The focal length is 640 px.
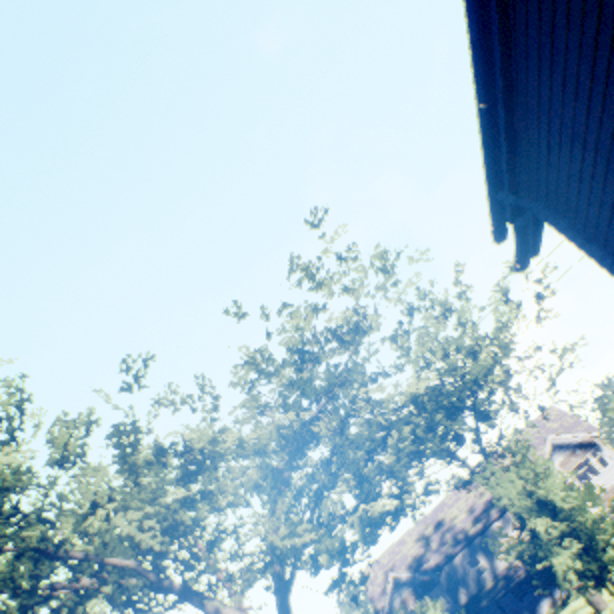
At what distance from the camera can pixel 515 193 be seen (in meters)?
9.40

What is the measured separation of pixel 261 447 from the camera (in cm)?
1404

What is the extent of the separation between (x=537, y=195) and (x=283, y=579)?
8.96 meters

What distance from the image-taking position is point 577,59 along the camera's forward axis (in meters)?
6.32

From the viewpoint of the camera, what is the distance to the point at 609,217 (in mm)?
7735

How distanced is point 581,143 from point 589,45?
1.35m

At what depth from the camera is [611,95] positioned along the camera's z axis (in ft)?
20.5

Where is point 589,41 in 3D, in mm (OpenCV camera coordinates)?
(2477, -2260, 6012)

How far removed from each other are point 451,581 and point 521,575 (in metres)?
5.11

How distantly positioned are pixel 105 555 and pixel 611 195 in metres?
8.95

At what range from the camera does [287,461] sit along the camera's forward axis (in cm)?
1480

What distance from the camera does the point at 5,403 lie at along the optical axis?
10.2 meters

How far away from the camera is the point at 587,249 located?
878 cm

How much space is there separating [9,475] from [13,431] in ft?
4.13

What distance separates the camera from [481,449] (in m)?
32.4

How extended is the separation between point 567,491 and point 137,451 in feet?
44.0

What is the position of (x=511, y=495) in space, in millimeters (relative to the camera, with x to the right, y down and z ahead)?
(6413, 5951, 19233)

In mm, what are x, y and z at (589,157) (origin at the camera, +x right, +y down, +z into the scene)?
(3070, -1563, 7245)
